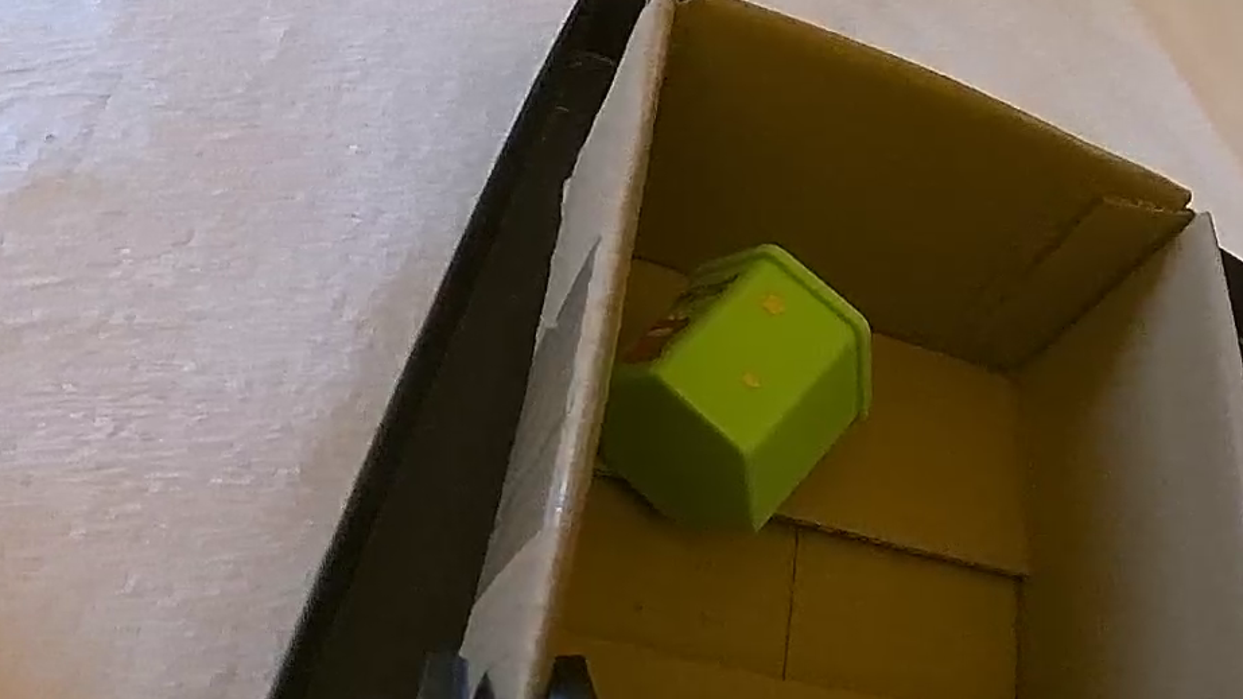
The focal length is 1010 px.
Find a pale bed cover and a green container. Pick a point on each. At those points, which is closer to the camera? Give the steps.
Pale bed cover: at (53, 146), depth ≈ 26.8 cm
Green container: at (738, 387), depth ≈ 20.4 cm
Depths: 20.4 < 26.8
Closer to the camera: green container
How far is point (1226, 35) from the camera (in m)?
0.387
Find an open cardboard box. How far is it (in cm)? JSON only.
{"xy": [1144, 551], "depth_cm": 19.8}
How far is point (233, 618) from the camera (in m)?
0.221
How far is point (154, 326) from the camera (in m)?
0.248
